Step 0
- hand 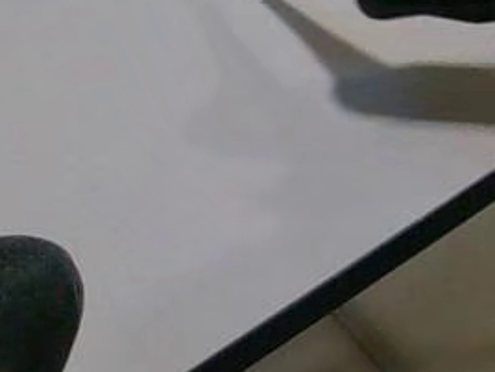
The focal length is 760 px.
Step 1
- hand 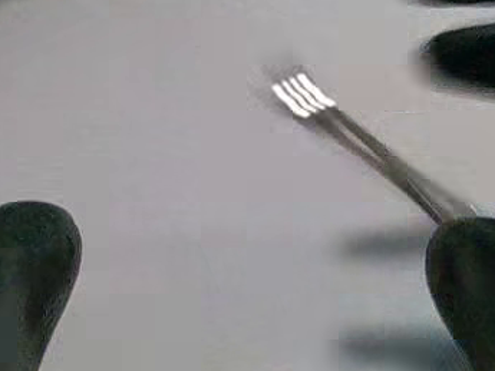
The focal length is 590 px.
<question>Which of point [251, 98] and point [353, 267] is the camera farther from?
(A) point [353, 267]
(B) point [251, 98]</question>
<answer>(B) point [251, 98]</answer>
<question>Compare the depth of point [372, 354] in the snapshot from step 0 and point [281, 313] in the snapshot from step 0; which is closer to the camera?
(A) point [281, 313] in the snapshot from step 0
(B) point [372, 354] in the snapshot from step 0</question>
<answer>(A) point [281, 313] in the snapshot from step 0</answer>
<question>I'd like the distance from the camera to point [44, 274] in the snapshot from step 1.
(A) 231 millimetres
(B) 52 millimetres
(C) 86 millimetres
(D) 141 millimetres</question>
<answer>(C) 86 millimetres</answer>
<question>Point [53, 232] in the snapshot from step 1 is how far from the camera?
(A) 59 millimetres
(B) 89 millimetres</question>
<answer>(B) 89 millimetres</answer>
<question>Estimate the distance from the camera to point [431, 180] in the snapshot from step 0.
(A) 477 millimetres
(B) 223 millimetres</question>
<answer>(B) 223 millimetres</answer>
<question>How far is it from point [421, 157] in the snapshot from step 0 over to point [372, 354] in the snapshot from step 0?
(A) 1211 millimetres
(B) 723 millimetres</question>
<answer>(B) 723 millimetres</answer>
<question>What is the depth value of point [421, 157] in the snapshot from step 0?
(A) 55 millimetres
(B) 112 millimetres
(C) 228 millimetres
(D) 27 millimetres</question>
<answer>(C) 228 millimetres</answer>
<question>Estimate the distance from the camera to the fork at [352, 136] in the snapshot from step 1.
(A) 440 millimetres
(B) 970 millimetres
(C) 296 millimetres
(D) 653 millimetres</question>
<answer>(C) 296 millimetres</answer>
